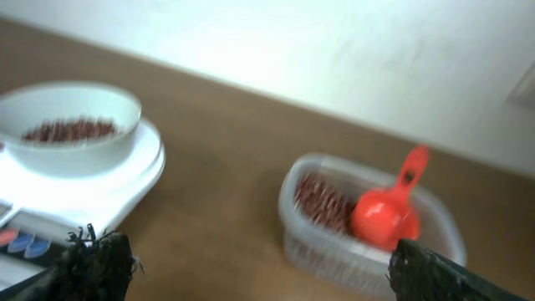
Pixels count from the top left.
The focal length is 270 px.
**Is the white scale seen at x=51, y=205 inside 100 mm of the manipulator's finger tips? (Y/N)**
N

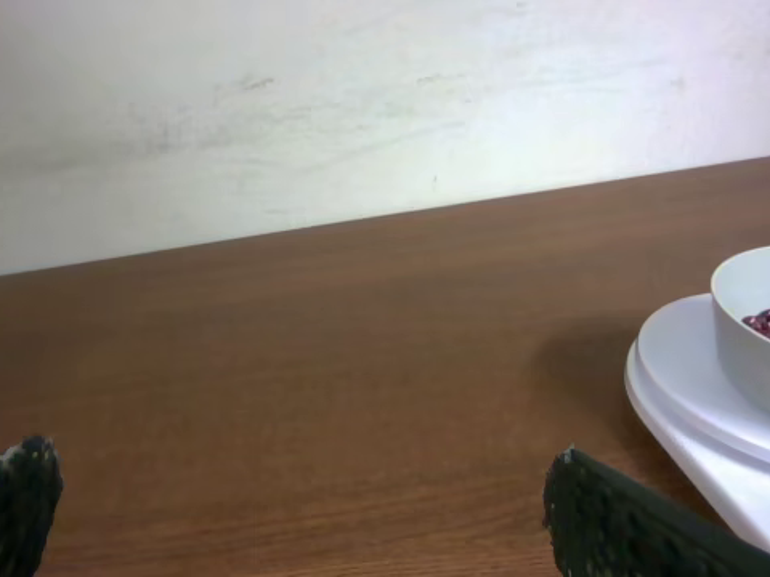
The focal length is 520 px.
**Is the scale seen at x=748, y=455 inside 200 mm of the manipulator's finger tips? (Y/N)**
N

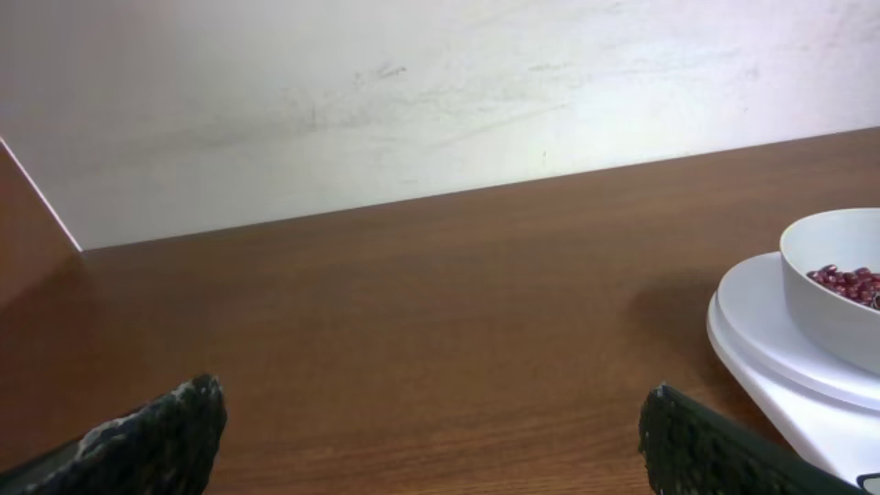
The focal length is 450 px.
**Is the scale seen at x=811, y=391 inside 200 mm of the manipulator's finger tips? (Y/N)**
N

